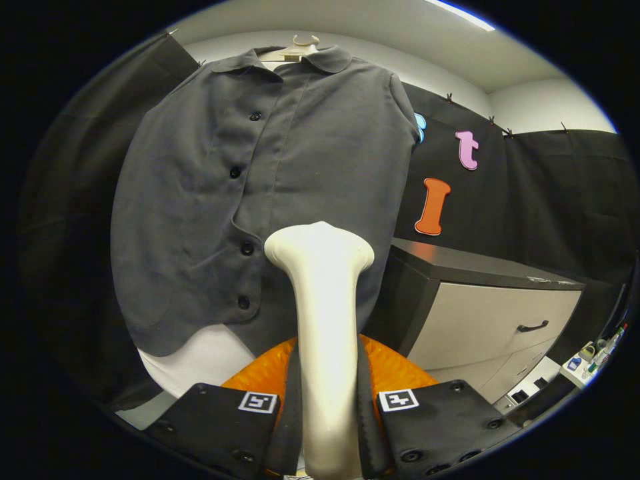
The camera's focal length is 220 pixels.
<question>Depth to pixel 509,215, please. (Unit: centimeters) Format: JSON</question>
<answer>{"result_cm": 97.4}</answer>
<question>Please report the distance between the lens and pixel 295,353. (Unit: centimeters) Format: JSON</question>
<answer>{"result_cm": 11.0}</answer>
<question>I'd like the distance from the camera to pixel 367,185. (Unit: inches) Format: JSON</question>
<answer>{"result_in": 10.4}</answer>
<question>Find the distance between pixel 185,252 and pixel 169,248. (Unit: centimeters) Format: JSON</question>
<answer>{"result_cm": 2.6}</answer>
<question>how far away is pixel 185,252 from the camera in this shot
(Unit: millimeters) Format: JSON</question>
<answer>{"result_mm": 247}</answer>
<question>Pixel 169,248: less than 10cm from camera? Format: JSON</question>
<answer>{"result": false}</answer>
